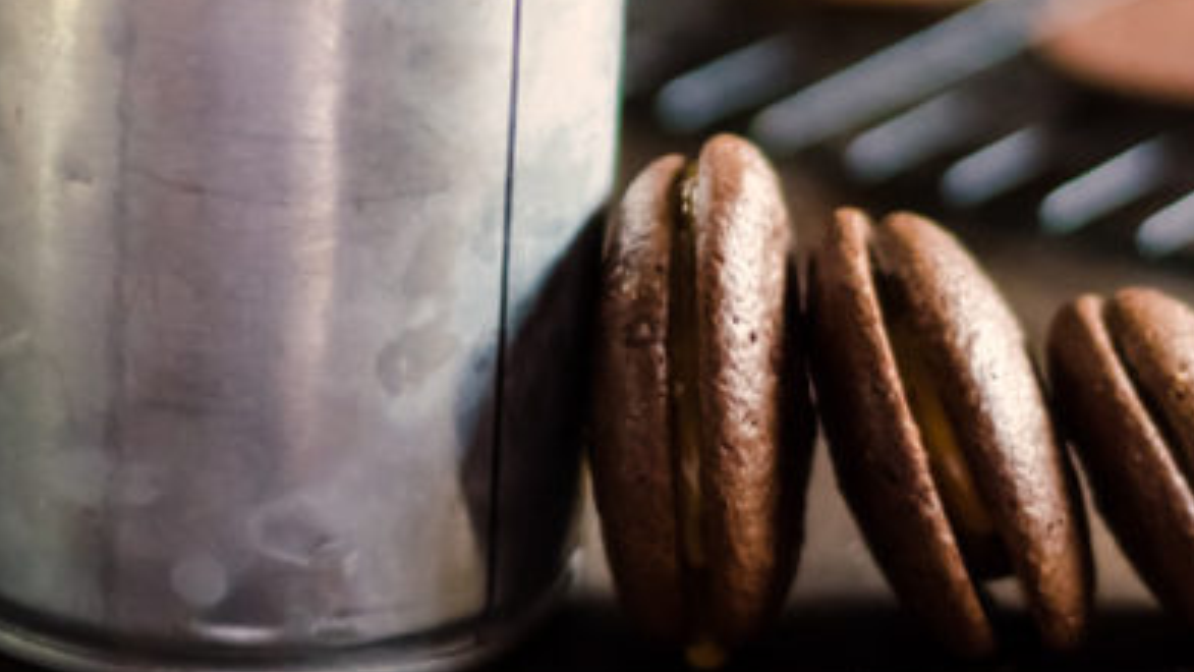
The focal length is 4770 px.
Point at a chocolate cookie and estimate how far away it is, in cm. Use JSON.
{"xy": [700, 401], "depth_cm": 49.0}
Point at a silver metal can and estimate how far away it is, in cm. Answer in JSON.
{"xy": [251, 279], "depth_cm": 48.7}
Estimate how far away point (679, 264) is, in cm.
49.9
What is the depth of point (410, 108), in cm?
48.7
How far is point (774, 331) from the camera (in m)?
0.494
